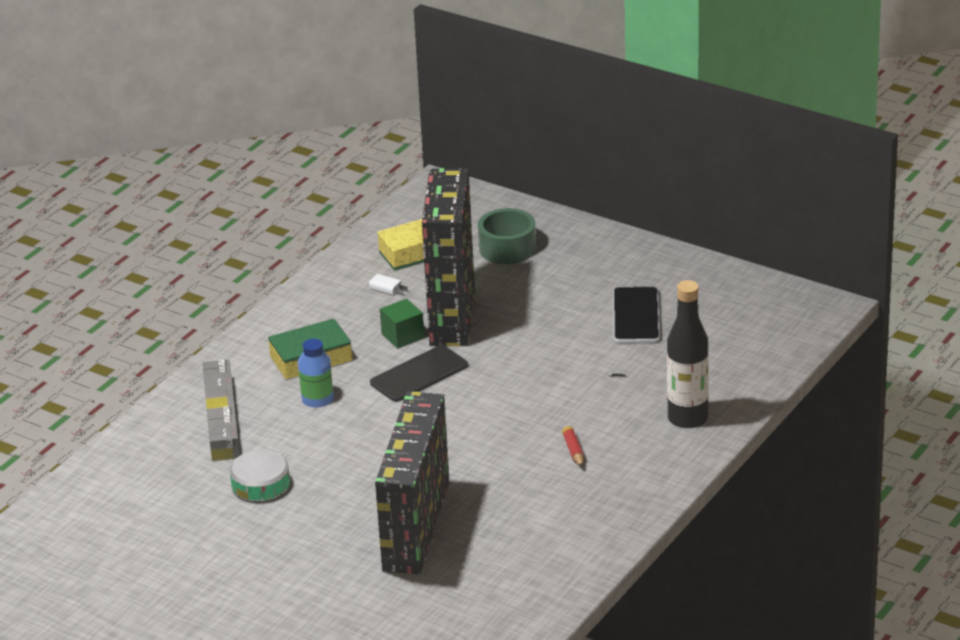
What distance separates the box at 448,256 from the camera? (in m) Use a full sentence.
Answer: From where the picture was taken, the box at 448,256 is about 4.27 metres away.
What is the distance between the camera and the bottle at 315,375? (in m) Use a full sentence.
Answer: The bottle at 315,375 appears at a camera distance of 4.21 metres.
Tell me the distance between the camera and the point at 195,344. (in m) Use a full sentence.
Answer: The distance from the camera to the point at 195,344 comes out to 6.03 metres.
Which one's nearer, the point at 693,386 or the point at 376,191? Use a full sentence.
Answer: From the camera's viewpoint, the closer of the point at 693,386 and the point at 376,191 is the point at 693,386.
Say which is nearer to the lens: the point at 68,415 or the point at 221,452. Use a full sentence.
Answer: In this photo, of the point at 68,415 and the point at 221,452, the one closer to the camera is the point at 221,452.
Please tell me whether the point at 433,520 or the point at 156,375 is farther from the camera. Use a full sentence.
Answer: Between the point at 433,520 and the point at 156,375, the one lying at greater depth is the point at 156,375.
